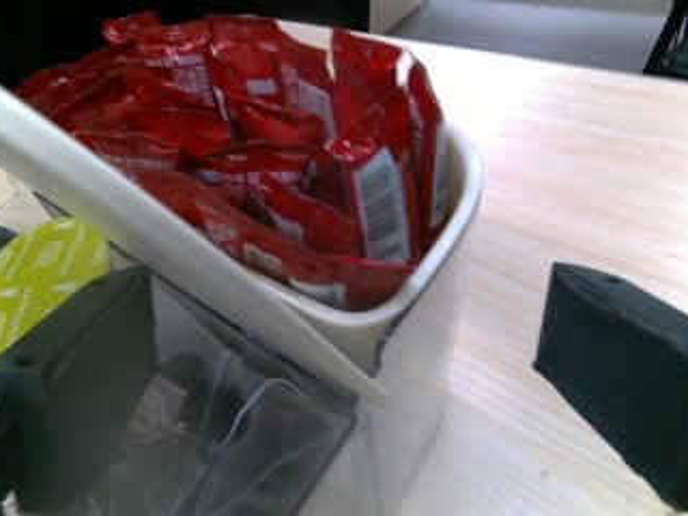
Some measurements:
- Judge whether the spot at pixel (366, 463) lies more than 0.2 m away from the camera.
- no
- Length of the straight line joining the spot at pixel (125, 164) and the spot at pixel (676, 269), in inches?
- approximately 10.5 in
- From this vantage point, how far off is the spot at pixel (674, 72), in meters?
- approximately 0.818 m
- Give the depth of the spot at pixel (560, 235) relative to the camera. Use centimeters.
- approximately 27.8 cm
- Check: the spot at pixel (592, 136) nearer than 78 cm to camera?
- yes
